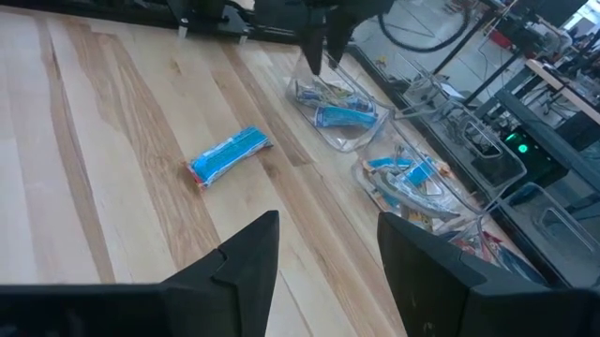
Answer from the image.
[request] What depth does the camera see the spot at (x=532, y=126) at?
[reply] Roughly 2622mm from the viewpoint.
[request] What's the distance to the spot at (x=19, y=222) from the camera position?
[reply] 227mm from the camera.
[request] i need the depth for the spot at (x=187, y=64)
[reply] 435mm.
